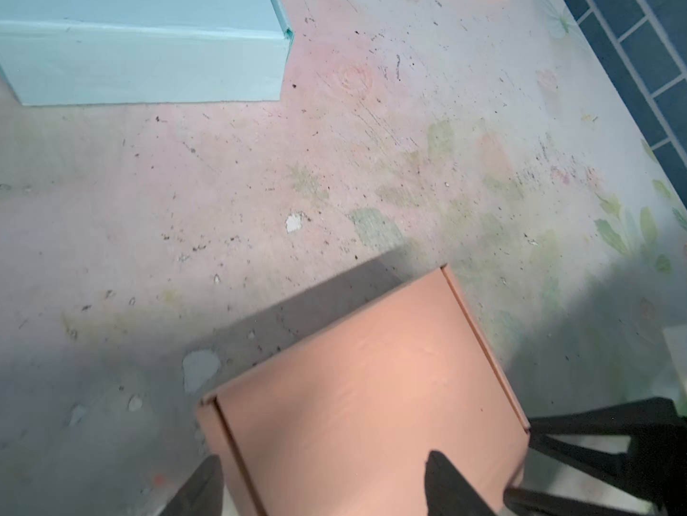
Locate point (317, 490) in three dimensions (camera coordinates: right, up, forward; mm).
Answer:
(-12, -95, 134)

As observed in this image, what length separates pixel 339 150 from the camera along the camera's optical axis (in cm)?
25.0

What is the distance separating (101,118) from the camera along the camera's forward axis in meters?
0.18

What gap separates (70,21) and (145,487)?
0.21 meters

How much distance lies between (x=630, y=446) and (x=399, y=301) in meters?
0.15

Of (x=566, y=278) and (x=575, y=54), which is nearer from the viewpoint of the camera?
(x=566, y=278)

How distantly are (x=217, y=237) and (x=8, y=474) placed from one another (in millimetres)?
134

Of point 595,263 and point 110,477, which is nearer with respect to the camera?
point 110,477

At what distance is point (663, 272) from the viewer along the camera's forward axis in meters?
0.40

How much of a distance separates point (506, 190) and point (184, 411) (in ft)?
1.04

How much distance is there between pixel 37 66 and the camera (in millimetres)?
156

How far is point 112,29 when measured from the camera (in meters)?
0.16

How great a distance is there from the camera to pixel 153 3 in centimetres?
17.3

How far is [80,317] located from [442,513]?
17.2cm

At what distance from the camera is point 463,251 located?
0.27m

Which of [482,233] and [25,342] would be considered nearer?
[25,342]

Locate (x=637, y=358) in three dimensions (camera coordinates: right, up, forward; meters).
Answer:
(0.283, -0.091, 0.325)

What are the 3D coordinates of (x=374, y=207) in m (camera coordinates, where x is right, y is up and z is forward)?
(0.022, 0.034, 0.247)

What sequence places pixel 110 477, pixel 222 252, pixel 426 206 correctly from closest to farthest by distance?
pixel 110 477
pixel 222 252
pixel 426 206

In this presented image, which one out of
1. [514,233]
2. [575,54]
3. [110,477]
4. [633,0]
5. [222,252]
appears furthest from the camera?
[633,0]

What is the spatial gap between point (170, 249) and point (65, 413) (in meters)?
0.09

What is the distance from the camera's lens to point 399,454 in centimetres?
15.6

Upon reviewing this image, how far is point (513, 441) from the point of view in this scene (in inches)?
7.65
